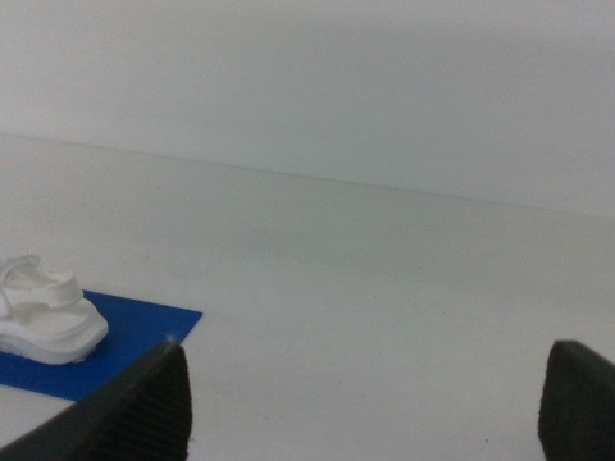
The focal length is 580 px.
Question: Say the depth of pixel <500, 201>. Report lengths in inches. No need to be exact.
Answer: 25

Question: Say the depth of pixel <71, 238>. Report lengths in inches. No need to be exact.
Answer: 20

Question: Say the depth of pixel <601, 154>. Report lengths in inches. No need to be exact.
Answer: 23

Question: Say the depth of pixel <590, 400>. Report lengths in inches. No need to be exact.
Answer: 4

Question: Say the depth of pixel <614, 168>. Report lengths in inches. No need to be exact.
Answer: 23

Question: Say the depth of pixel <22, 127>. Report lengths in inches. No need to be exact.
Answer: 28

